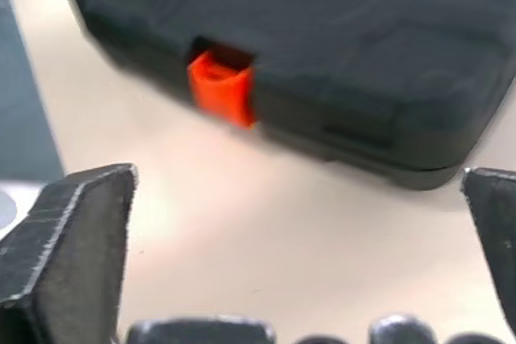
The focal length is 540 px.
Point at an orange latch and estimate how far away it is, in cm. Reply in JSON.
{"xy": [220, 86], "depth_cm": 24.1}
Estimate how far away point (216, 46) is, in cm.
25.1
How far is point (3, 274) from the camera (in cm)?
6.1
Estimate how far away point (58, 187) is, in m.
0.08
